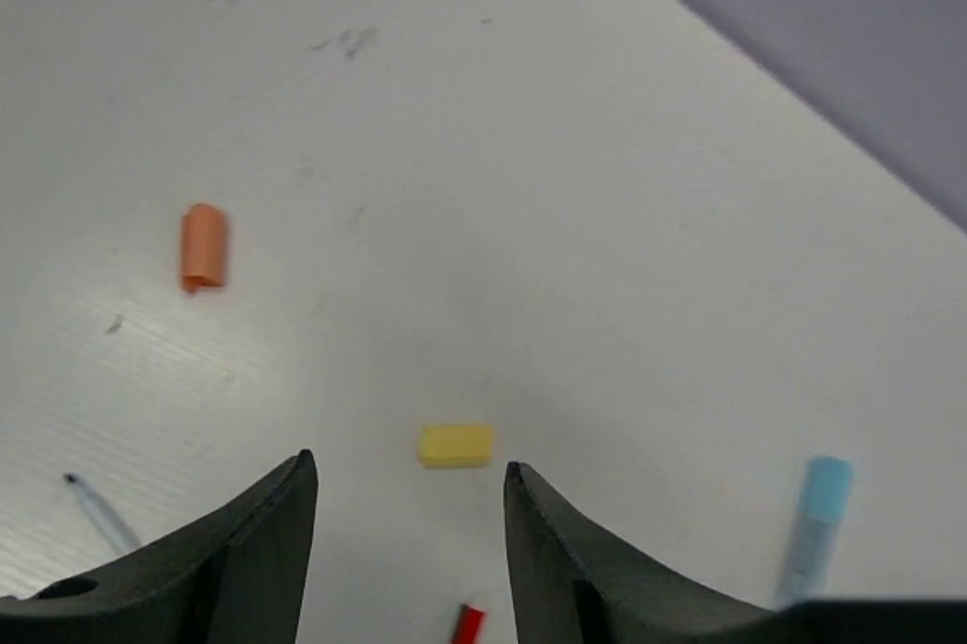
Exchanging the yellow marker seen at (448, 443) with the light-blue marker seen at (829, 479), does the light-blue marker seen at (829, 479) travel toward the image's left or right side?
left
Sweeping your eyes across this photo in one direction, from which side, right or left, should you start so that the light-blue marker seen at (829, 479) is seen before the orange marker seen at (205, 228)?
right
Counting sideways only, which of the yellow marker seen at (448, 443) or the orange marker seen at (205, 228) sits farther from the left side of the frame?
the yellow marker
